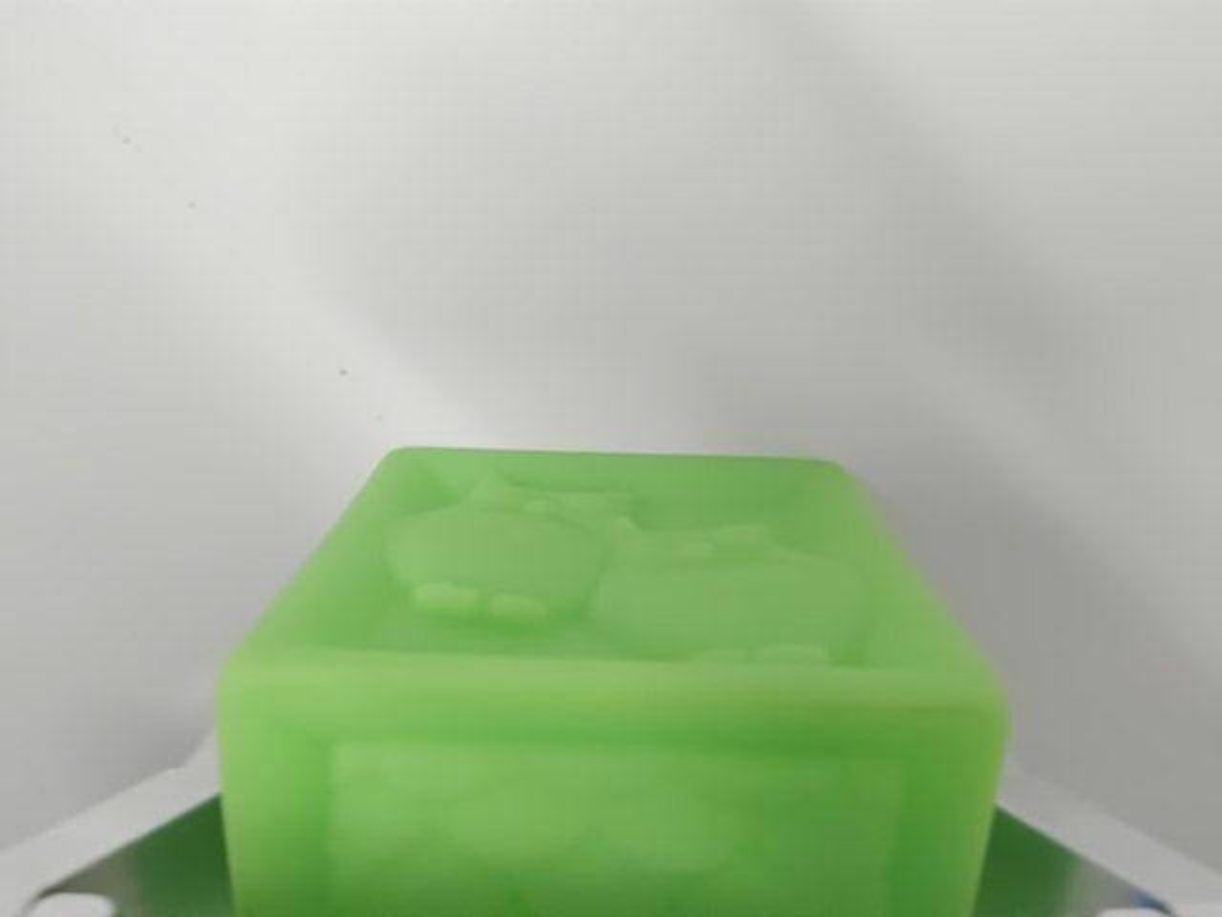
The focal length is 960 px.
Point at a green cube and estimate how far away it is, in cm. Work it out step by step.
Location: (558, 682)
Opposite edges: (222, 682), (995, 682)
Apparent span = 995 − 222 = 773 px
True span ≈ 5.5 cm
Depth = focal length × true span ÷ apparent span = 960 × 5.5 ÷ 773 = 6.8 cm
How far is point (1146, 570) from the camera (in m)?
0.117
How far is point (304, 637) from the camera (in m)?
0.072
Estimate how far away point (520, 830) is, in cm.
7.2
